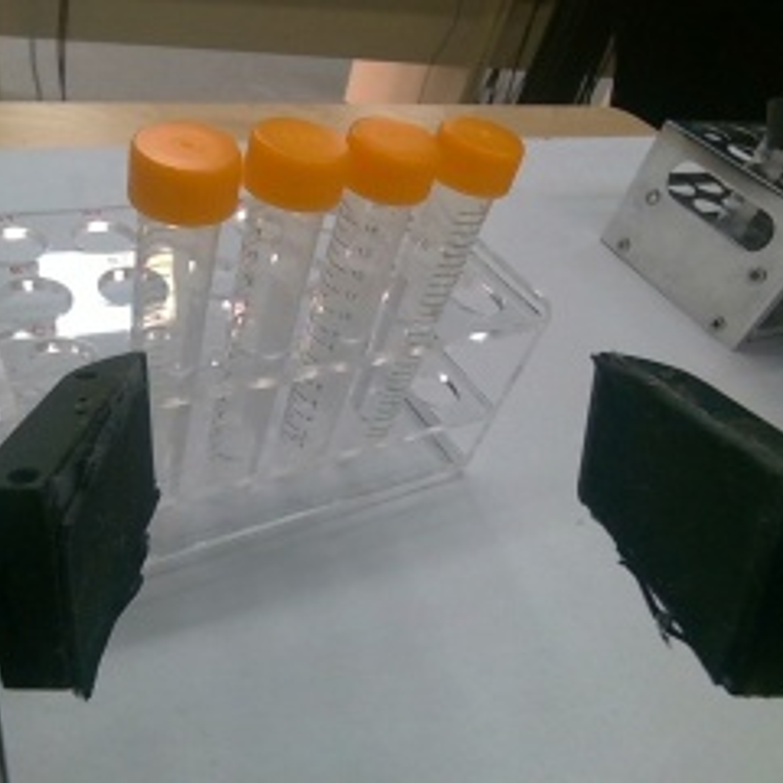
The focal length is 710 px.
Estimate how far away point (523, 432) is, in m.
0.275
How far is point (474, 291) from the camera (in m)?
0.209
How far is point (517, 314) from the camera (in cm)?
20.3
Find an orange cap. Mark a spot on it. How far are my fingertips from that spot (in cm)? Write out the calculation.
Where the fingertips would meet: pixel (360, 431), depth ≈ 11.2 cm
Orange cap: pixel (184, 154), depth ≈ 12.7 cm
Ahead = object depth - fingertip depth = 12.7 - 11.2 = 1.5 cm
Right of the fingertips ≈ -3.0 cm
Down from the fingertips ≈ -4.9 cm
Straight-line distance = sqrt(ahead^2 + right^2 + down^2) = sqrt(1.5^2 + (-3.0)^2 + (-4.9)^2) = 5.9 cm
